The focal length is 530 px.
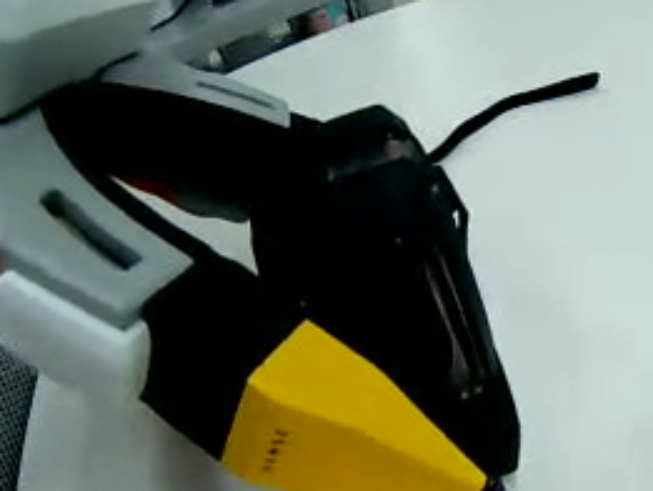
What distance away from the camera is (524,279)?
0.173 metres

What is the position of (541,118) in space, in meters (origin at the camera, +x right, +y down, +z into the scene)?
(0.104, -0.066, 0.244)

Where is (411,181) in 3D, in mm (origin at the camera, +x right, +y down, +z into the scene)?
(17, -13, 105)

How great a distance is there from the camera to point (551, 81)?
27.0 centimetres

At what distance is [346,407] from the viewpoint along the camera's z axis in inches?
3.44

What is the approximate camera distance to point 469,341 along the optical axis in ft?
0.346

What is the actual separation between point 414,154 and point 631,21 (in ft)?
1.012

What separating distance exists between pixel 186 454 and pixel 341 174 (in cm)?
12.4

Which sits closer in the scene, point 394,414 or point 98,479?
point 394,414

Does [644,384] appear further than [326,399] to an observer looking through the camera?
Yes

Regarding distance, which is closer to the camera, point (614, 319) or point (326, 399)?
point (326, 399)

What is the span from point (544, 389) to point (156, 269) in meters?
0.112

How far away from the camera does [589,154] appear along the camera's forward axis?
21.1 cm

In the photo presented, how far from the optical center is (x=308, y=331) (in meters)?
0.094

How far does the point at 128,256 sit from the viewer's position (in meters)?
0.095

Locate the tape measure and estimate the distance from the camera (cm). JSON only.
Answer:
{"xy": [399, 251], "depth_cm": 10.3}

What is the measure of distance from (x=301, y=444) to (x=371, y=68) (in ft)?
1.038

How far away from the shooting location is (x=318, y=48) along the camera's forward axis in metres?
0.437
